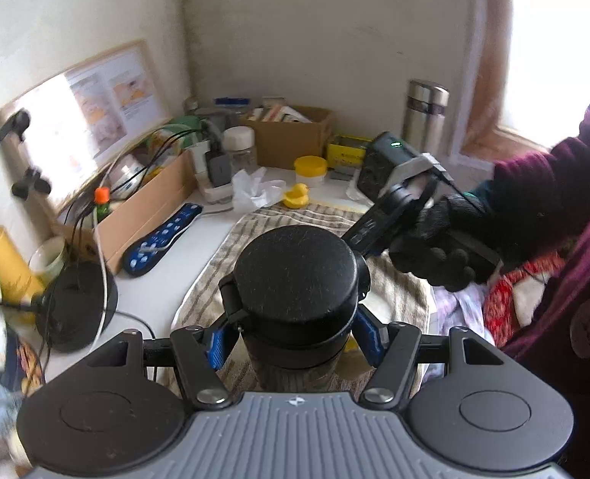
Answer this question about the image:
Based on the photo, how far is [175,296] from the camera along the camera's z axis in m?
0.373

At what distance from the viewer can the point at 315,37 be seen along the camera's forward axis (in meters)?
0.533

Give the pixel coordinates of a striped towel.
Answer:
(226, 268)

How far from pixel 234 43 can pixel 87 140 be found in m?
0.428

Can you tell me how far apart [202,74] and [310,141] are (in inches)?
15.37

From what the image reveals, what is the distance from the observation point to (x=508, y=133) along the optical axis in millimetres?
510

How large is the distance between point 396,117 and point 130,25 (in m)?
0.659

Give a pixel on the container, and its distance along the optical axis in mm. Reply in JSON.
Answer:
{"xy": [294, 279], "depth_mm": 115}

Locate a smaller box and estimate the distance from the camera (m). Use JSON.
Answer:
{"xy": [294, 138], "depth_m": 0.579}

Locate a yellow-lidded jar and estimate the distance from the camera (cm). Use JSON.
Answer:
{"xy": [309, 170], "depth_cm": 56.3}

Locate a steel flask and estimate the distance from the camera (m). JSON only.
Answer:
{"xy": [424, 116], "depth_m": 0.449}

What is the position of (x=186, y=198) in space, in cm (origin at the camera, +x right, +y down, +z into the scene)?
(-22.0, -8.4, 55.1)

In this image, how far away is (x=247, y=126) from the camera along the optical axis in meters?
0.585

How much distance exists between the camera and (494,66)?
0.425 m

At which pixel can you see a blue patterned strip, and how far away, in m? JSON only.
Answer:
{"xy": [161, 237], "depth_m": 0.454}

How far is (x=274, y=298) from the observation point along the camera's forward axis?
109mm

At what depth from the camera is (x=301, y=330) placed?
0.103 m

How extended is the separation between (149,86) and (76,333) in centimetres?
52.5

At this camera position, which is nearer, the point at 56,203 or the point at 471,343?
the point at 471,343

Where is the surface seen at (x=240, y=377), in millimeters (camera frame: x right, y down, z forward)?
(-59, 150, 283)

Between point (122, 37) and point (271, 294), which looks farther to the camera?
point (122, 37)

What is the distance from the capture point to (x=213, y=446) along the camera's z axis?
0.137 feet
